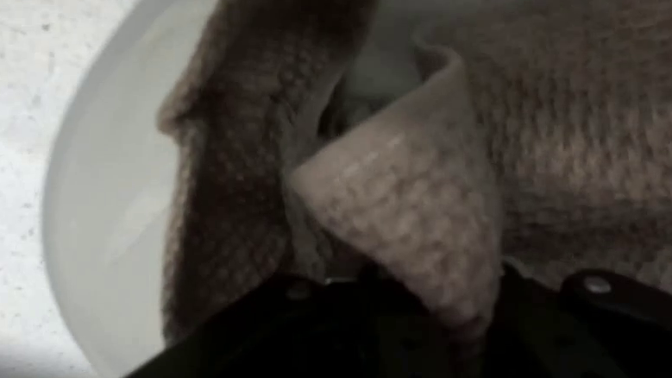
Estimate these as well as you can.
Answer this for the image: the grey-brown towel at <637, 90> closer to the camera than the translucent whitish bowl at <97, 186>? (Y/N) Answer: Y.
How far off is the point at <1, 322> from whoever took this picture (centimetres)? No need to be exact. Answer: 28cm.
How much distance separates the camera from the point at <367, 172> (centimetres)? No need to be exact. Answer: Depth: 11cm.
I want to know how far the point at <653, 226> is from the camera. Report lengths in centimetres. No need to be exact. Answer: I'd say 15cm.
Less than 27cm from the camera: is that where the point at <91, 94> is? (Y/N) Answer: Y.
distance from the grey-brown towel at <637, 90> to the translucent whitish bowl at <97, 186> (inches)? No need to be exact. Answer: Just about 6in.
